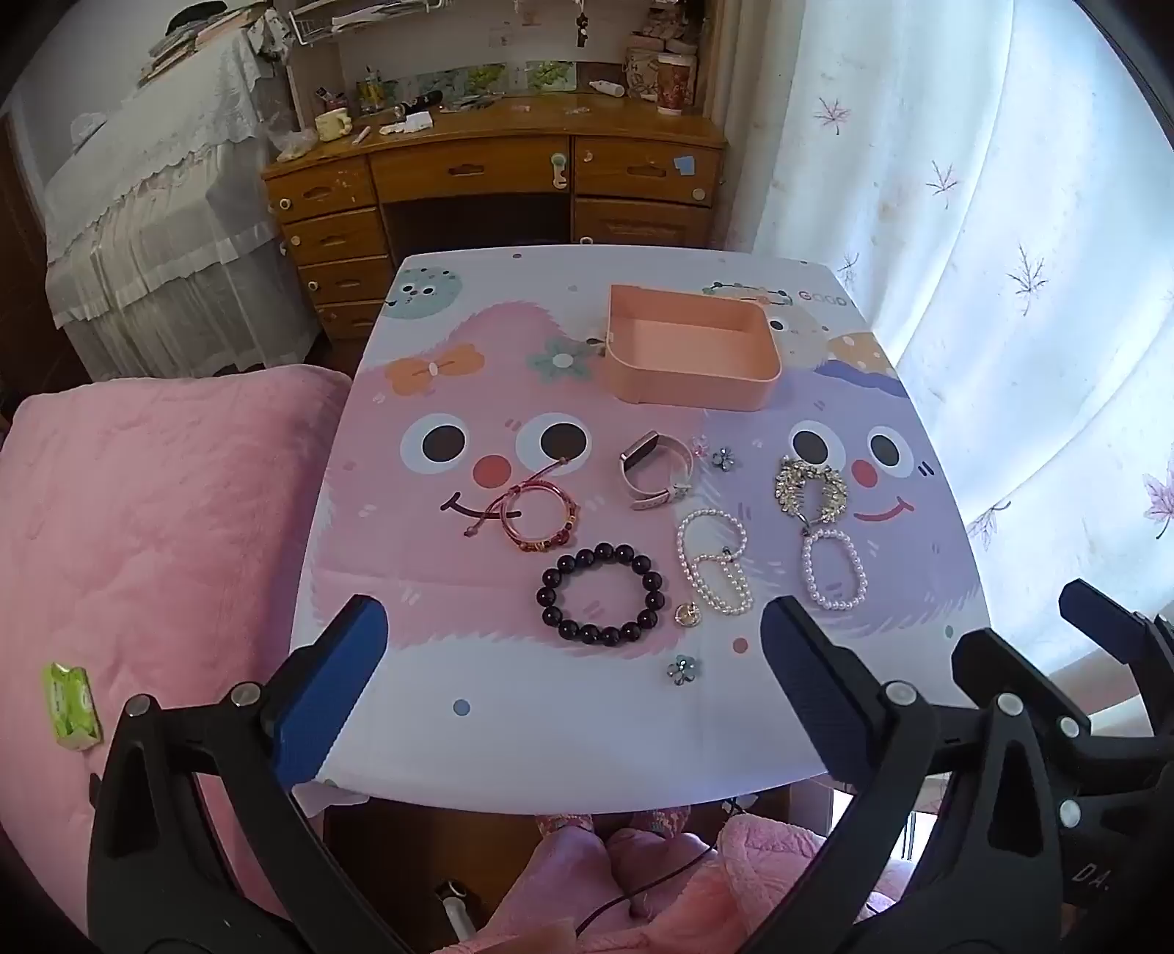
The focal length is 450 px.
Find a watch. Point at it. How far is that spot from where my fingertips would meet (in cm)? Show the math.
Where the fingertips would meet: at (575, 578), depth ≈ 13.1 cm
Watch: at (654, 442), depth ≈ 39.9 cm
Forward = object depth − fingertip depth = 39.9 − 13.1 = 26.8 cm
Right of the fingertips ≈ 7.0 cm
Down from the fingertips ≈ -5.1 cm
Straight-line distance = √(forward² + right² + down²) = √(26.8² + 7.0² + (-5.1)²) = 28.2 cm
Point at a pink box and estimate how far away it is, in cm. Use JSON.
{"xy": [674, 349], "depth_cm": 48.4}
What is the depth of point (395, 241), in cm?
107.4
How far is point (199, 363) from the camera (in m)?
1.22
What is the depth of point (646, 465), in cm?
40.4
